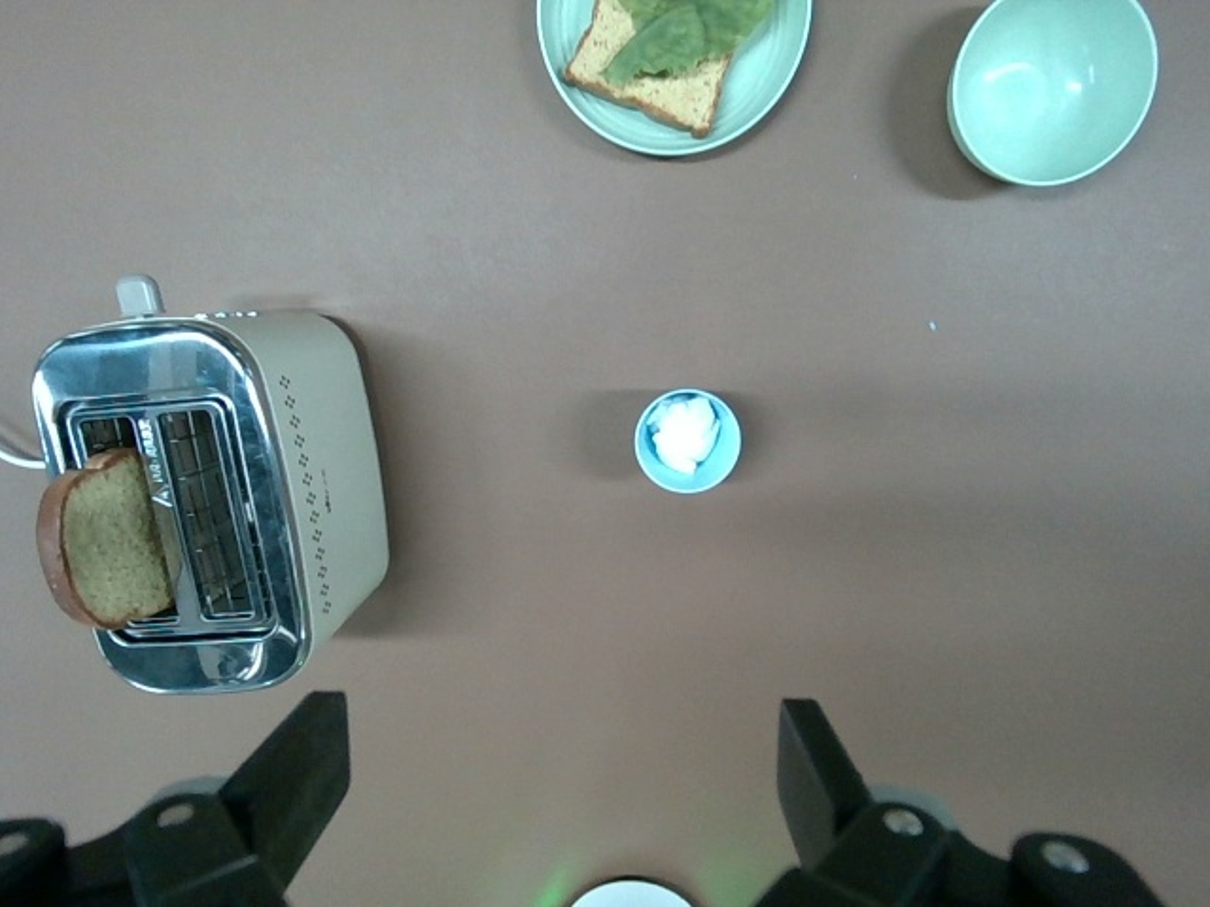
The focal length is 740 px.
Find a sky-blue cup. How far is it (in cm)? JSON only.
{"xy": [715, 467], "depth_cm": 57.2}
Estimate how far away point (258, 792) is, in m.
0.12
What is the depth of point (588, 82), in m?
0.54
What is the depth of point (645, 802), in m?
0.69
